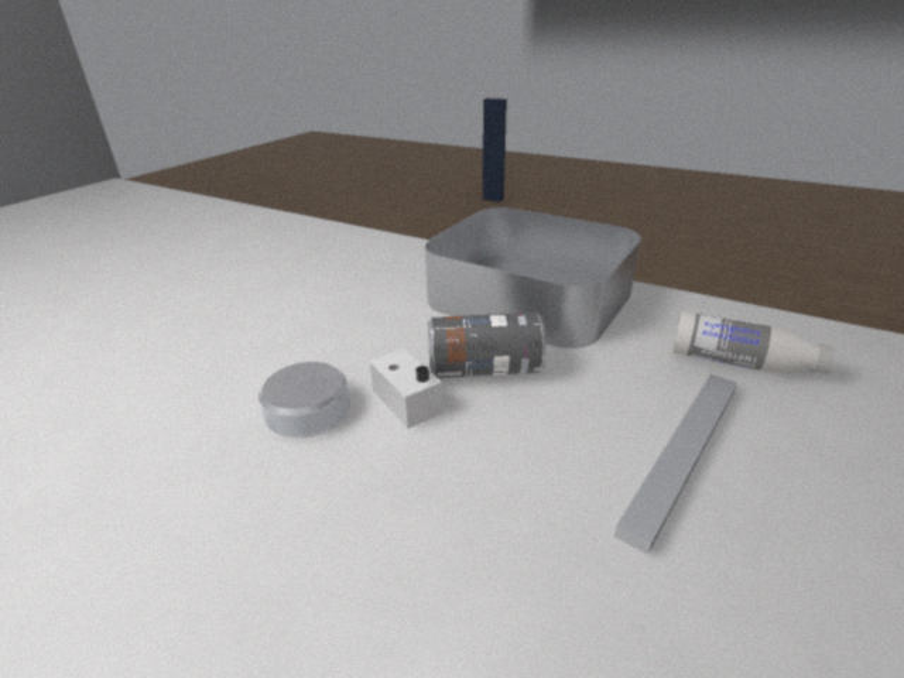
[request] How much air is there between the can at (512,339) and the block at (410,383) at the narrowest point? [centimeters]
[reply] 1.1
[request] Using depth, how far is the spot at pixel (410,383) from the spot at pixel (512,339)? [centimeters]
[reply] 11.5
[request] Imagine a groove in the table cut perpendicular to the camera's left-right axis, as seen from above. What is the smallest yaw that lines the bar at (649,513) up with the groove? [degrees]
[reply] 39
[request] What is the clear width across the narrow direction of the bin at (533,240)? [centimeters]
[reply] 20.7
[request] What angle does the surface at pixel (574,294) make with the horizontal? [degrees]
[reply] 90
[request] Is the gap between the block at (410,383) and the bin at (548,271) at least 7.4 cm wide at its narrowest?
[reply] Yes.
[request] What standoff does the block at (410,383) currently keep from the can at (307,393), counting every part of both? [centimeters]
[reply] 2.7
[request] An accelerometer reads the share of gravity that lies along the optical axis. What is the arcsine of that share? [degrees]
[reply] 32
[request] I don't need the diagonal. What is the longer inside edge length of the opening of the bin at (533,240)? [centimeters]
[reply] 24.0
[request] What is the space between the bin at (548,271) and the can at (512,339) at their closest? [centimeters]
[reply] 2.4
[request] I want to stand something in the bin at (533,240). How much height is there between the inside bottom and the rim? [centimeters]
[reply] 8.0
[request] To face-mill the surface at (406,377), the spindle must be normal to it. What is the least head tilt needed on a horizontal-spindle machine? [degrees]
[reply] 89
